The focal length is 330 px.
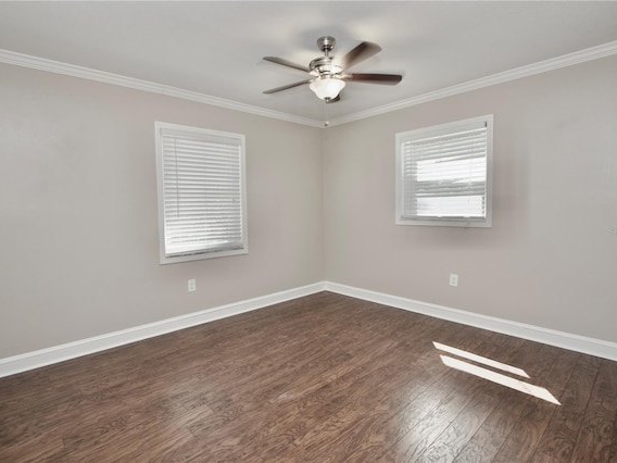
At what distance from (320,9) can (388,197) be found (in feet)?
8.21

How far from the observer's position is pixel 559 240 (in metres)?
2.97

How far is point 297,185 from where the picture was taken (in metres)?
4.63

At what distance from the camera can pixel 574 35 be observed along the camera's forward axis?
8.15 ft

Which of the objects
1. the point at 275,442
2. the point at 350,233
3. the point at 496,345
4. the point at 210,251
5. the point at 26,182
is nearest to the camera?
the point at 275,442

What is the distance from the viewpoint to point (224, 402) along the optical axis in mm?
2223

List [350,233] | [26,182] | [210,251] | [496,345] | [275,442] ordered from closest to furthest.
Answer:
[275,442] → [26,182] → [496,345] → [210,251] → [350,233]

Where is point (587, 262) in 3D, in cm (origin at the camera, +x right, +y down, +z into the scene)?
(234, 26, 285)

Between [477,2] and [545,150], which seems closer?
[477,2]

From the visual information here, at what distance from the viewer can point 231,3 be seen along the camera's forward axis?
2007 millimetres

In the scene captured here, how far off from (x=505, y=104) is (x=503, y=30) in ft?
3.19

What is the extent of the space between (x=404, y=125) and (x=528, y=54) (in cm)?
137

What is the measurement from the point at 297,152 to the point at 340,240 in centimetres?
139

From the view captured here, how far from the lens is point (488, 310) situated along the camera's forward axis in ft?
11.3

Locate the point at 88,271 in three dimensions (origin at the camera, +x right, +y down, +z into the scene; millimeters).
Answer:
(-1982, 358, 2938)

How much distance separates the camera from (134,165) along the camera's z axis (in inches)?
125

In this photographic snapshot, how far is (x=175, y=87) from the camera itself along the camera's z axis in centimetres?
335

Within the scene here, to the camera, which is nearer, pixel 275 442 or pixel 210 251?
pixel 275 442

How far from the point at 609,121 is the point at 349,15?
227cm

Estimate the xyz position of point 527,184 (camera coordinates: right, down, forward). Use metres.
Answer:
(2.02, -0.44, 3.12)

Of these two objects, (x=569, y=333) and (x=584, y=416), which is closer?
(x=584, y=416)

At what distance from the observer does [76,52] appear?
2.54m

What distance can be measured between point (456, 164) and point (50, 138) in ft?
12.5
